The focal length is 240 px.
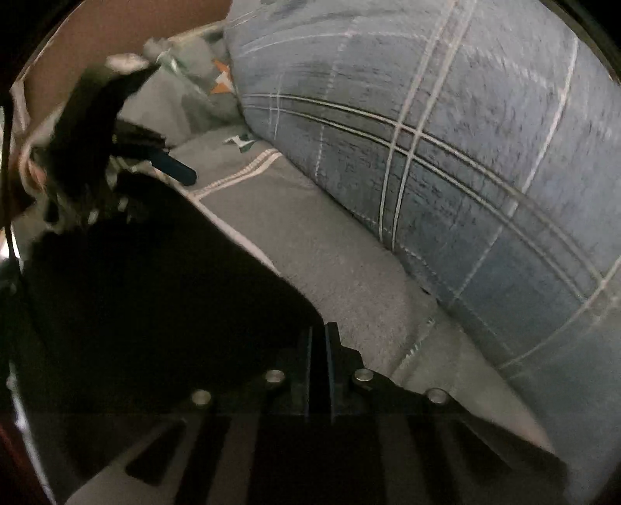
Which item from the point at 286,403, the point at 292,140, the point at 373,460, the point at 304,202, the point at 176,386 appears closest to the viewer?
the point at 373,460

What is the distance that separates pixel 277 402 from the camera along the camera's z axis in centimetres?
6.8

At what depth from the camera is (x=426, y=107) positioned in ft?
0.352

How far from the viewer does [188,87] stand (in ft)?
0.790

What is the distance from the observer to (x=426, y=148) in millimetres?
118

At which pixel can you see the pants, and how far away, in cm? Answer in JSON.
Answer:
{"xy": [155, 291], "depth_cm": 12.8}

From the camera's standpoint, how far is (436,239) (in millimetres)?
136

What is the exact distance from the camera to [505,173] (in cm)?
8.3

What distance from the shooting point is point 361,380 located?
0.075 metres

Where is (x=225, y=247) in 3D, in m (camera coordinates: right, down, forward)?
(-0.062, -0.012, 0.155)

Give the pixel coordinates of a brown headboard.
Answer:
[116,30]

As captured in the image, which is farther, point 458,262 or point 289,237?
point 289,237

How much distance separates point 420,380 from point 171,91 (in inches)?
17.07

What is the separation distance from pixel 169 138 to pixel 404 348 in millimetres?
363

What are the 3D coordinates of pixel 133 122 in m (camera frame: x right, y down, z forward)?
(-0.261, -0.205, 0.219)

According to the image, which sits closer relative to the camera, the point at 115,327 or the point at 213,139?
the point at 115,327

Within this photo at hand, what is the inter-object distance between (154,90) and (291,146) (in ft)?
0.842

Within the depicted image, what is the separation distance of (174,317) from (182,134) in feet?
0.921

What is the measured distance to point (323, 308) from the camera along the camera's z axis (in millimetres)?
134
